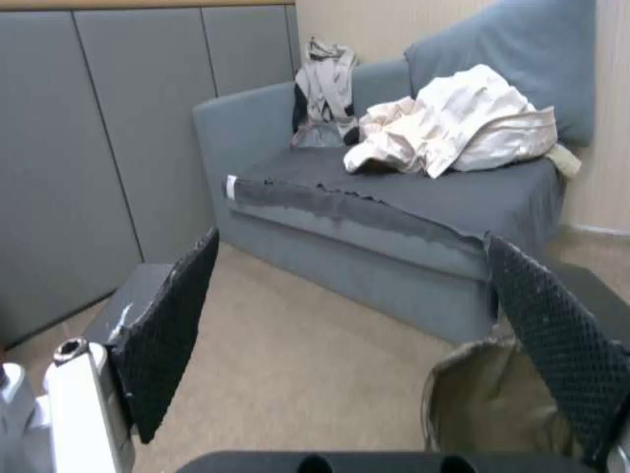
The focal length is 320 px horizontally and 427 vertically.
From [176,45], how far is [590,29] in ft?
5.412

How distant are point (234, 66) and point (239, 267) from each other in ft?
2.834

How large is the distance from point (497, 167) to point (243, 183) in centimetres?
95.2

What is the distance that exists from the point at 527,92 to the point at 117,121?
1655 millimetres

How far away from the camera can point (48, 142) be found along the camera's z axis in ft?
4.272

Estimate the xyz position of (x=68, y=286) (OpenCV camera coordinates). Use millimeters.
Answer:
(-1099, 144, 1425)

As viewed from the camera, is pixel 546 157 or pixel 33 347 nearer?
pixel 546 157

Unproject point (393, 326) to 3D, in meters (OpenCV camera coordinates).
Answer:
(0.237, 0.190, 0.984)

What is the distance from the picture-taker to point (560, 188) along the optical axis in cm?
101.6

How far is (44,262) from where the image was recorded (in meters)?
1.354

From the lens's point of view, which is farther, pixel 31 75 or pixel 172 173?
pixel 172 173

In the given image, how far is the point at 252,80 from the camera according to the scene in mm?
1845

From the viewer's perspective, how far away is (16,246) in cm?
128.3

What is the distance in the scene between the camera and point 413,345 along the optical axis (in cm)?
90.9

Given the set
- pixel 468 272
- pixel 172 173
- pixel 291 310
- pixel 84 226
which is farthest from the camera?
pixel 172 173

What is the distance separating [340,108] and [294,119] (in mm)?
302

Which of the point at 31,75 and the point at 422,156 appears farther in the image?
the point at 31,75

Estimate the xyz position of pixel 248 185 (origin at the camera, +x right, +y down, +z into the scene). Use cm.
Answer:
(-28.2, -18.2, 136.6)

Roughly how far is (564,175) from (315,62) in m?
1.217

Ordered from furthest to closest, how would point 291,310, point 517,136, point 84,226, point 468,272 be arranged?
1. point 84,226
2. point 291,310
3. point 517,136
4. point 468,272

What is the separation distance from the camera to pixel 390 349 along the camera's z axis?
911 millimetres

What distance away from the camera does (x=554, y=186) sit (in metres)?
0.974

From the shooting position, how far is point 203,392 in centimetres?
90.5
